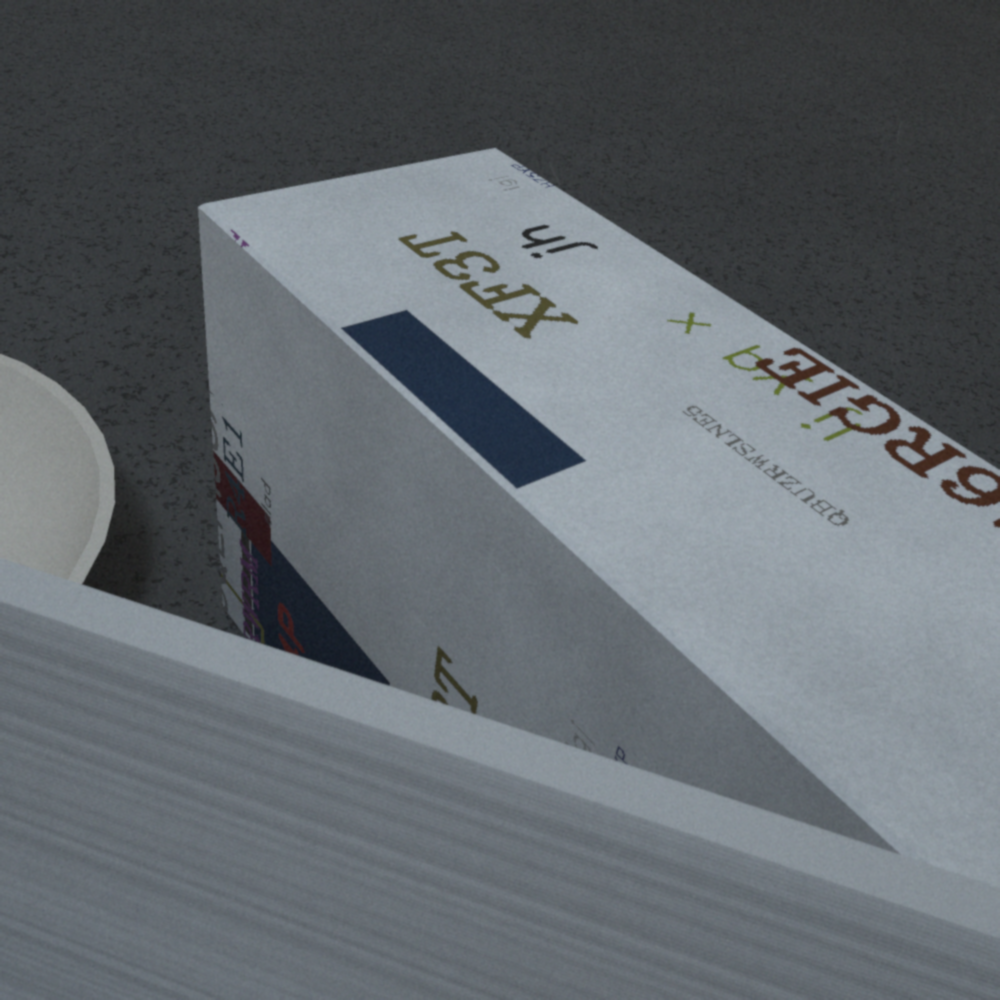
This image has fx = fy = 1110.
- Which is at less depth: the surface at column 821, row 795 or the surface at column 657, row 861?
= surface at column 657, row 861
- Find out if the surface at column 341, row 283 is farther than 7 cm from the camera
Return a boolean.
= true
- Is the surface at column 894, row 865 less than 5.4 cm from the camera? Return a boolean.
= false
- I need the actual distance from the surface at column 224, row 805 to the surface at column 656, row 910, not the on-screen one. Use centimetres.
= 4.1
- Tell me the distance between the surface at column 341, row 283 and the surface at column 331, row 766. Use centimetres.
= 10.3
